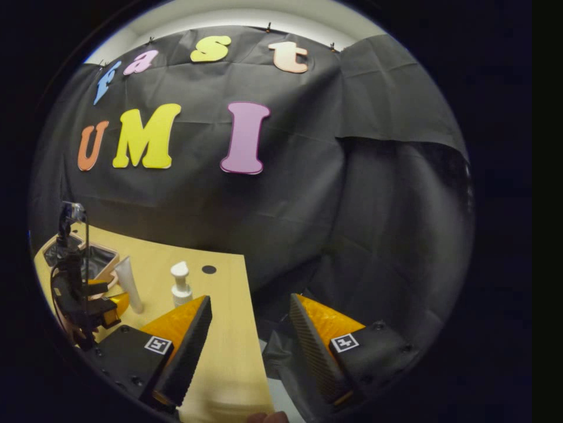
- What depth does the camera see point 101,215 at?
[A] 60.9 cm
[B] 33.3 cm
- [A] 60.9 cm
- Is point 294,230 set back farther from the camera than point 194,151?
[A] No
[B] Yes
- [B] Yes
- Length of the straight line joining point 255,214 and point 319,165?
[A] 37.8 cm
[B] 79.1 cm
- [A] 37.8 cm
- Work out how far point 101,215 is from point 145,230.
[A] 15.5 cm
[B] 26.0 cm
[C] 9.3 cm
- [B] 26.0 cm
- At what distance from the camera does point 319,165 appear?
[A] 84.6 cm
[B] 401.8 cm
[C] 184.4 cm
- [A] 84.6 cm
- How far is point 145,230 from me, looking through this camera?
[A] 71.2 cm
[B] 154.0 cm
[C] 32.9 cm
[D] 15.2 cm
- [A] 71.2 cm
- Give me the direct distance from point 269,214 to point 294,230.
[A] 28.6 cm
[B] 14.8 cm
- [B] 14.8 cm
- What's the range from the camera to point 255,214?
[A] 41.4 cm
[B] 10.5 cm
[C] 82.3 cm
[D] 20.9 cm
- [C] 82.3 cm
